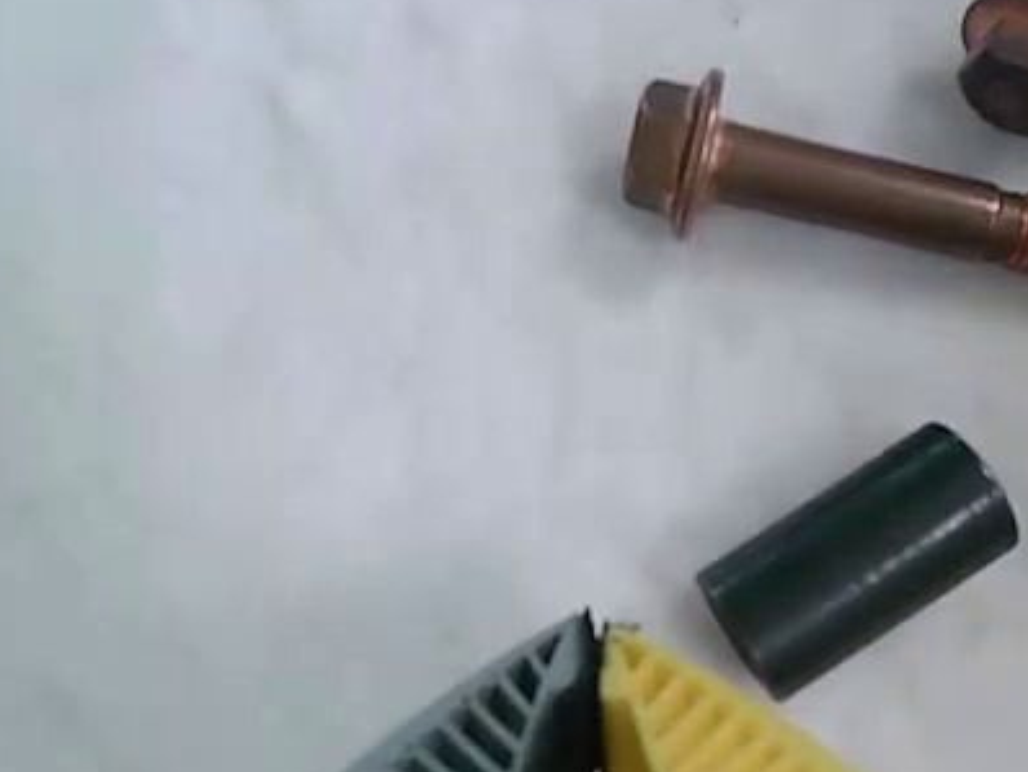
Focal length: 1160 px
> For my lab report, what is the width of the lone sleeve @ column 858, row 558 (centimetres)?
about 1.8 cm
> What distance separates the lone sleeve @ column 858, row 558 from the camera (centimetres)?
about 13.5 cm
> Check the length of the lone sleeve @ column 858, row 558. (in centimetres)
about 3.6 cm
